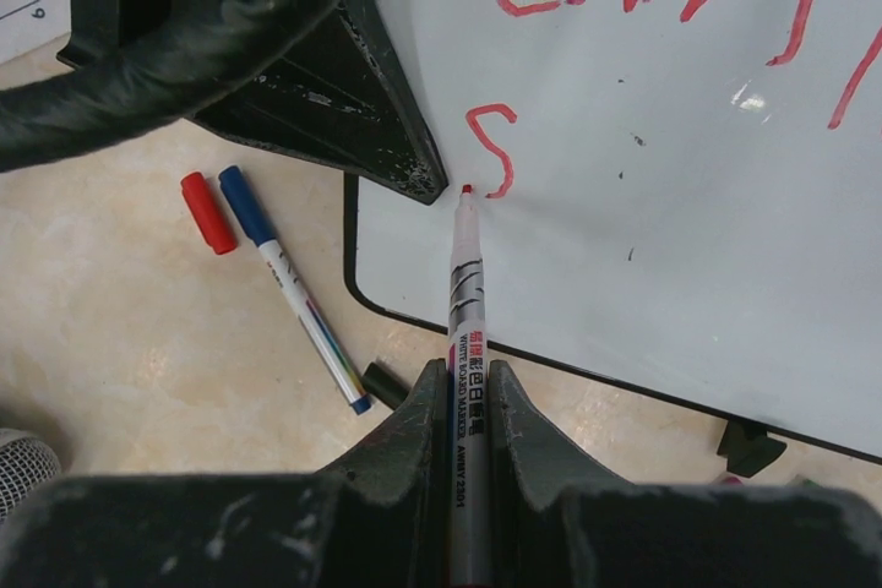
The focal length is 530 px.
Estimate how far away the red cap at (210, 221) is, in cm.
26.5
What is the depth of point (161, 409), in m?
0.280
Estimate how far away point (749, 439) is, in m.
0.263
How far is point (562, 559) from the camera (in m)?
0.032
